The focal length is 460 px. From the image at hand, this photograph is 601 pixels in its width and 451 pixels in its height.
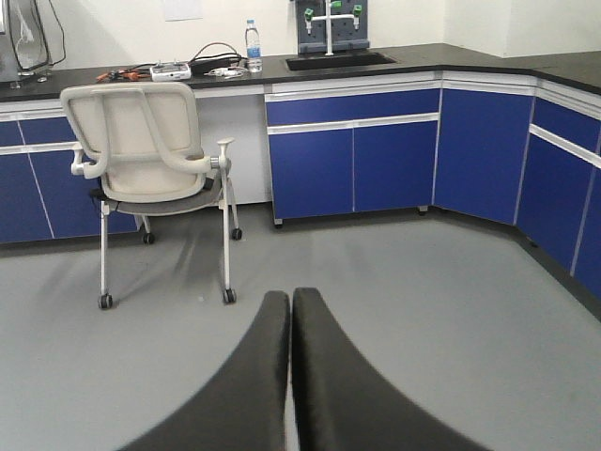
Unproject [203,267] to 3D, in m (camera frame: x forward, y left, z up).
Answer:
(2.015, 0.380, -0.274)

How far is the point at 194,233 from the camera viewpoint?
2.317 m

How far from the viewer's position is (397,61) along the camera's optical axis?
2136 millimetres

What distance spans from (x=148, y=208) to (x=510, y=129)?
1458 millimetres

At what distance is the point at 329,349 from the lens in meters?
0.086

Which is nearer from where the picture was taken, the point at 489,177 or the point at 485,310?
the point at 485,310

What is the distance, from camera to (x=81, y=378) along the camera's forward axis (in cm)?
146.1

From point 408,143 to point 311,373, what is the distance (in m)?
2.140

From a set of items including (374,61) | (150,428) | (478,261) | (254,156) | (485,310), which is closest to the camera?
(150,428)

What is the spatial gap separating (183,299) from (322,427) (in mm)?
1825

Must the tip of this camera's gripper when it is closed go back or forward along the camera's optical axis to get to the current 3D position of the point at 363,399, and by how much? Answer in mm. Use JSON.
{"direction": "back", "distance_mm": 50}

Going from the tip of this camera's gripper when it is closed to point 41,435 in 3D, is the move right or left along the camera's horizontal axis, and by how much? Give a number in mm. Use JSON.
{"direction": "left", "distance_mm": 679}

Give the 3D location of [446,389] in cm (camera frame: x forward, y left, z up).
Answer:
(133.9, -44.6, -53.1)

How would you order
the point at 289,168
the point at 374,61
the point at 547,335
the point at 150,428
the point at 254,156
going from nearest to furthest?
1. the point at 150,428
2. the point at 547,335
3. the point at 289,168
4. the point at 374,61
5. the point at 254,156

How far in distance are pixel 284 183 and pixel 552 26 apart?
1.331 m

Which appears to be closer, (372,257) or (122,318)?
(122,318)

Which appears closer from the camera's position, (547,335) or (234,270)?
(547,335)

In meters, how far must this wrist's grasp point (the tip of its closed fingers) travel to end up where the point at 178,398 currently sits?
1.384

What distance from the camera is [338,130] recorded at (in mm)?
2077

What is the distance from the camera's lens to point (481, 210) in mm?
2129

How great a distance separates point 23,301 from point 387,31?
7.267 ft

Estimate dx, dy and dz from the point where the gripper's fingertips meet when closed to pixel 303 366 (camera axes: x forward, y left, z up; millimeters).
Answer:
(-31, -2, -1)

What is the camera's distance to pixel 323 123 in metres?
2.058

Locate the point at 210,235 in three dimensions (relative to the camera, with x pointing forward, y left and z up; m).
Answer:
(2.284, 0.394, -0.154)

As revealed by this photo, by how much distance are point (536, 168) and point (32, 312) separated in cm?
203.5

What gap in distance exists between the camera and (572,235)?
1662mm

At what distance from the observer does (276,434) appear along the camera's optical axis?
0.061 metres
